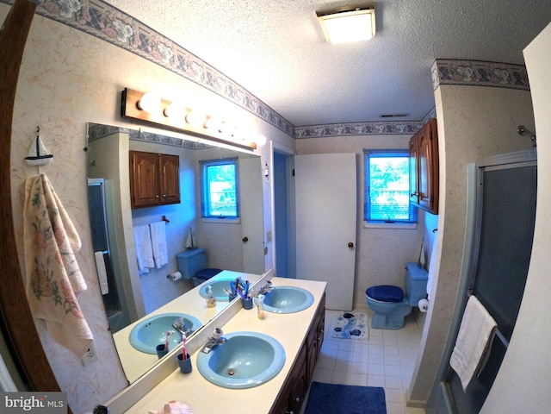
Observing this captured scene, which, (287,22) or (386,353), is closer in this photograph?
(287,22)

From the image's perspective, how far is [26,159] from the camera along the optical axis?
702mm

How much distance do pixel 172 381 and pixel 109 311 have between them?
461 mm

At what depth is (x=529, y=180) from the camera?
1.05 meters

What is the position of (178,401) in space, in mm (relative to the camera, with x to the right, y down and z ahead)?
(-392, 785, 1003)

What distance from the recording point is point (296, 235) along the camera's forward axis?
3252 mm

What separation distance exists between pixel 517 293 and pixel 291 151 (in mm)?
2400

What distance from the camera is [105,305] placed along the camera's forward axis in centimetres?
92

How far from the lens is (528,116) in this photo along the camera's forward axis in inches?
59.5

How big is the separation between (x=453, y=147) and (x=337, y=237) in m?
1.79

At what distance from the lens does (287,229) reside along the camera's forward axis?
337 centimetres

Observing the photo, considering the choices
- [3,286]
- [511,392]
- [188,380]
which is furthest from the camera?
[188,380]

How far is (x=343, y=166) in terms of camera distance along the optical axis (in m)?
3.01

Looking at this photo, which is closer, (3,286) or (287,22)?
(3,286)

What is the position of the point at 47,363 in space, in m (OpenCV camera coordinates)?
(-0.52, 0.36, 0.57)

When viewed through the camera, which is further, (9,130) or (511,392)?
(511,392)

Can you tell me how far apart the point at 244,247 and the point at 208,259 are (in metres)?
0.39

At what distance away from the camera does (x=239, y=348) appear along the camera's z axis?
1.45 meters

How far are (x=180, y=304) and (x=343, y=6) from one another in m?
1.60

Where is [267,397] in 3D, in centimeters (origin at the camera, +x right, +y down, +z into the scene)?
(-3, 79, 103)

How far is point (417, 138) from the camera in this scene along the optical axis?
2051 millimetres

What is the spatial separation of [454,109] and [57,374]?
2.20m

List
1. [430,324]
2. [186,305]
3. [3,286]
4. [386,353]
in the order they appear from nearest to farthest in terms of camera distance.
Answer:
[3,286]
[186,305]
[430,324]
[386,353]
